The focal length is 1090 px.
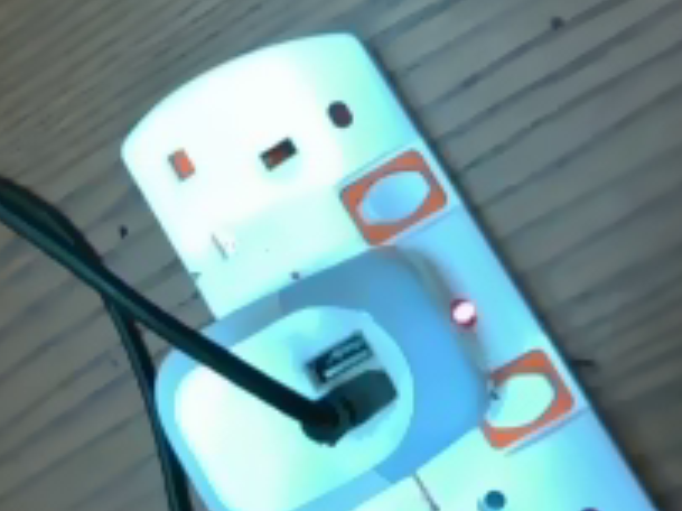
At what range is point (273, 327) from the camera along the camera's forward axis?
23.5cm

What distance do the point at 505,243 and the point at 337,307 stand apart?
0.068 m

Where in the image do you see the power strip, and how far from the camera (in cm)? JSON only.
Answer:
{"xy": [267, 152], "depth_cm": 26.6}

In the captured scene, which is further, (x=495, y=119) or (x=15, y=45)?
(x=15, y=45)

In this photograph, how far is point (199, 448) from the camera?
0.801ft

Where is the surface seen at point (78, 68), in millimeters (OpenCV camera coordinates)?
(-74, -53, 302)

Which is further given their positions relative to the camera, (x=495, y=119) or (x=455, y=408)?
(x=495, y=119)

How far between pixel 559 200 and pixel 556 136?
16mm

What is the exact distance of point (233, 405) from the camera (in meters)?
0.241

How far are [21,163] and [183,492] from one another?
0.104 m

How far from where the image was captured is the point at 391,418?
0.230 metres

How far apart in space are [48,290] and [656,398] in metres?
0.161

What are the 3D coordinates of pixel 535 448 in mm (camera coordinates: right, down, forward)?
(42, 44, 262)

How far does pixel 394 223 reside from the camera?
26.3cm

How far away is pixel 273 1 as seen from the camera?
0.291m

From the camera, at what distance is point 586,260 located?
11.09 inches

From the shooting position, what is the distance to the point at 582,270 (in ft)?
0.925
